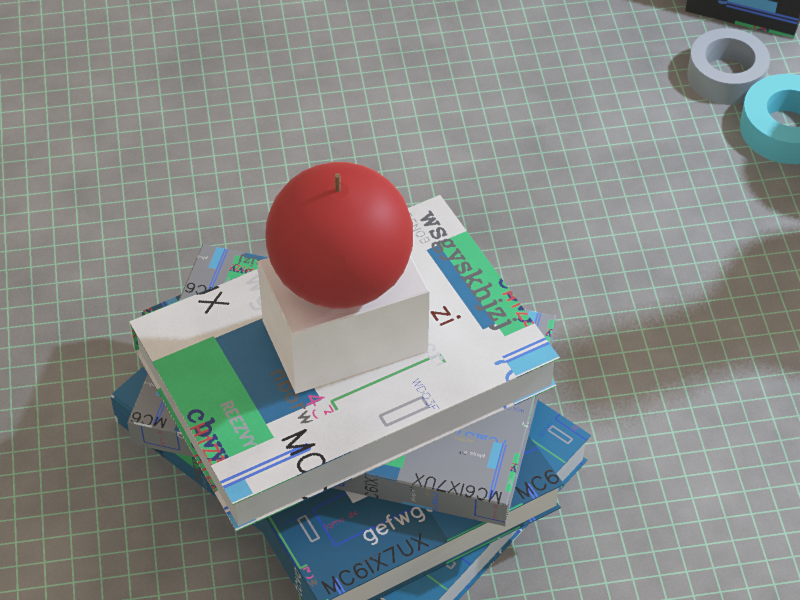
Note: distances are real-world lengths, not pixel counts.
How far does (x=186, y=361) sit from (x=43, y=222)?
223mm

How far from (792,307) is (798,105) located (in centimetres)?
15.8

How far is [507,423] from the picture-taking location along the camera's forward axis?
930mm

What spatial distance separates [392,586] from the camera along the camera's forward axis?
3.020 ft

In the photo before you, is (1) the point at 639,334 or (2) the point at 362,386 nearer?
(2) the point at 362,386

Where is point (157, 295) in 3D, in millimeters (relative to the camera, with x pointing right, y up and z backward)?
(-141, 3, -1068)

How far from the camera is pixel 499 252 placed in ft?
3.574

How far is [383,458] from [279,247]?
132 mm

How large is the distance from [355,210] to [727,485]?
0.941 ft

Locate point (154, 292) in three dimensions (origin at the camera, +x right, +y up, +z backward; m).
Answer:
(-0.143, 0.004, -1.070)

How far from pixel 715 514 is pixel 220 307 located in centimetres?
28.5

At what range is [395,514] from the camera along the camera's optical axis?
92.1cm

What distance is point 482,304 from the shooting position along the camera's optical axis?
94.5cm

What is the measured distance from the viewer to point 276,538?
36.04 inches

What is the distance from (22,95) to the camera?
3.830 ft

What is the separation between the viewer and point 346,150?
1.139m

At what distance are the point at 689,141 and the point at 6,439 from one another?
1.495 ft

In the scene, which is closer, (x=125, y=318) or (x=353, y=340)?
(x=353, y=340)

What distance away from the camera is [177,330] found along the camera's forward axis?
36.77 inches

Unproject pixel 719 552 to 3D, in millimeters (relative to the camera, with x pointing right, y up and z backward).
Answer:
(168, -133, -964)

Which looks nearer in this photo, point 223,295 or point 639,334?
point 223,295
